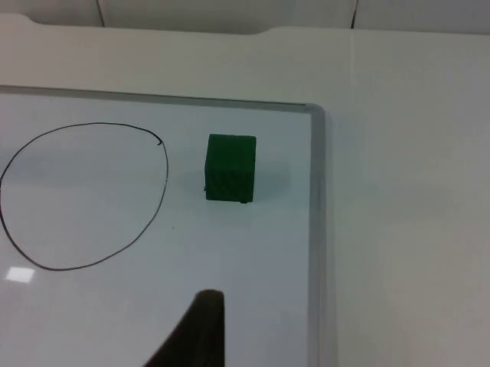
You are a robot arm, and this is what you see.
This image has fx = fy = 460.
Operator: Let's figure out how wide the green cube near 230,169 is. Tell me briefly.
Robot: Edge to edge, the green cube near 230,169 spans 48 millimeters.
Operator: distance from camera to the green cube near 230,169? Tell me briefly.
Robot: The distance from the camera to the green cube near 230,169 is 447 millimeters.
